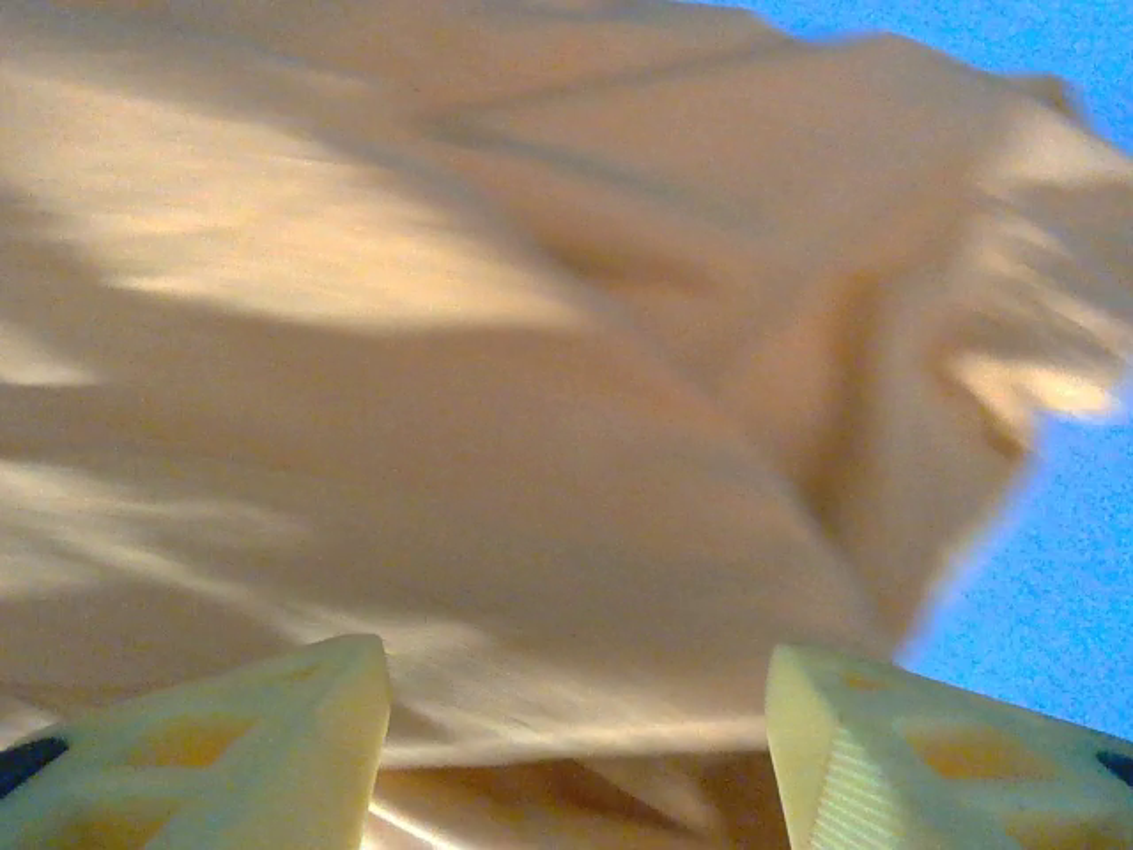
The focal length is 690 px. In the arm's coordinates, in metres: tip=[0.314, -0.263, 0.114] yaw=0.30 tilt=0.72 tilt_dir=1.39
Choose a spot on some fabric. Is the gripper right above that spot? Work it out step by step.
Fabric: at (493, 399)
Going straight down, the gripper lands at: (448, 606)
Offset right in the picture ≈ 0.005 m
Offset up in the picture ≈ 0.051 m
Picture right, in the arm's axes = (cos(yaw), sin(yaw)) = (cos(0.30), sin(0.30)) = (0.955, 0.296)
Picture up, in the arm's axes = (-sin(yaw), cos(yaw)) = (-0.296, 0.955)
Move = offset right × picture right + offset up × picture up = 0.005 × (0.955, 0.296) + 0.051 × (-0.296, 0.955) = (-0.010, 0.050) m
New position = tip + move = (0.314, -0.263) + (-0.010, 0.050) = (0.304, -0.213) m
Length of the move = √((-0.010)² + 0.050²) = 0.051 m
Lined up (within 0.02 m)? 0.051 ≥ 0.02, so no
